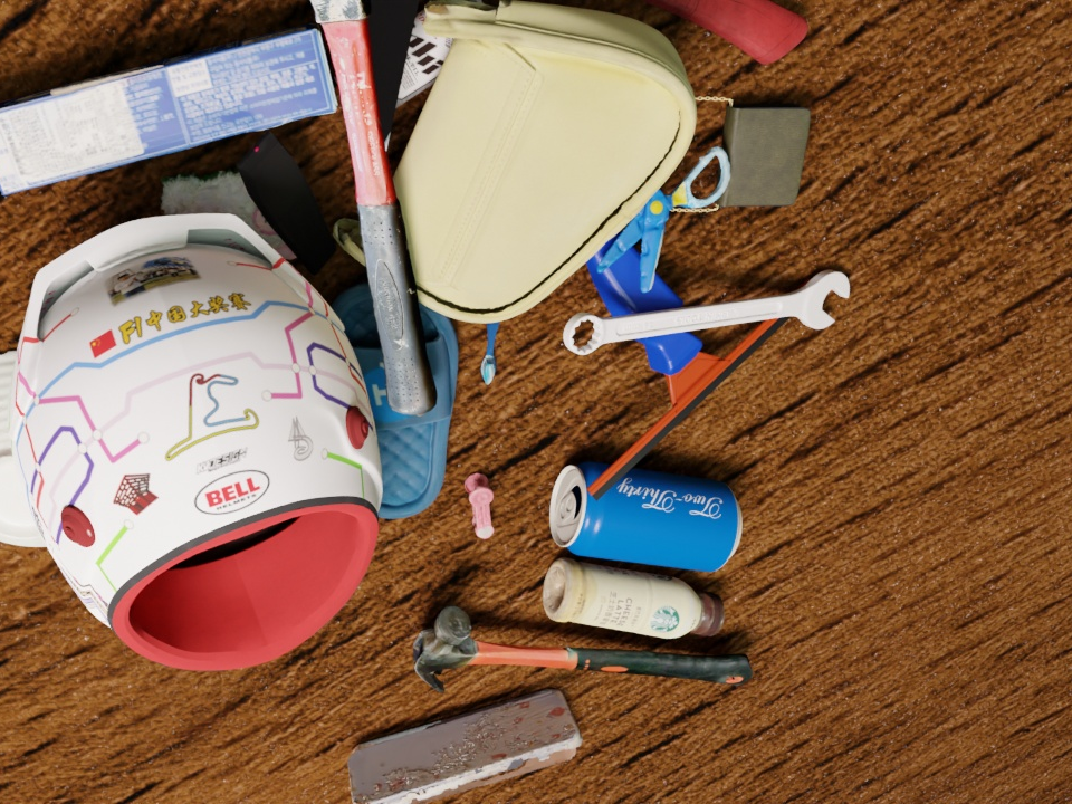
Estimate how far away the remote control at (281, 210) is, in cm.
70.5
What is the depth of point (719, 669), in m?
0.92
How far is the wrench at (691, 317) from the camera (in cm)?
77.6
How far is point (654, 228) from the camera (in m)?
0.73
